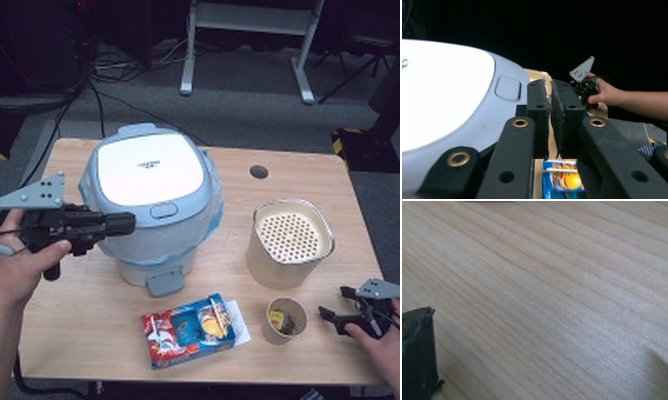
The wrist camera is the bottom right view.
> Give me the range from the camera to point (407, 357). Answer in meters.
around 0.070 m
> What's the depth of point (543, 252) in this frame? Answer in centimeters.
around 12.8 cm
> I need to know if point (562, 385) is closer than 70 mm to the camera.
no
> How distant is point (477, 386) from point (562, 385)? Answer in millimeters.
around 25 mm
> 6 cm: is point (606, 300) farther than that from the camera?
yes
